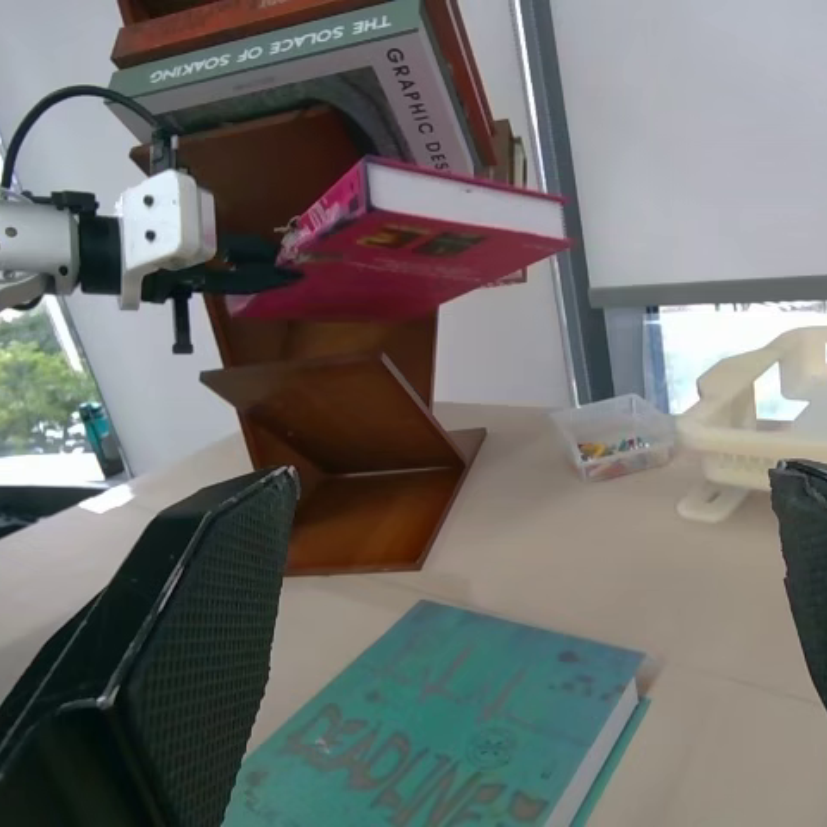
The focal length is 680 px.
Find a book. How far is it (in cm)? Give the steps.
Pixel: (471, 719)
Edge pixels: (295, 714), (633, 714)
Size in pixels = 633 − 295 = 338 px
True size ≈ 18.3 cm
Depth = focal length × true size ÷ size in pixels = 680 × 18.3 ÷ 338 = 36.8 cm
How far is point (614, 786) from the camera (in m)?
0.320
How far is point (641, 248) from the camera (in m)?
0.920
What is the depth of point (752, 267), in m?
0.857
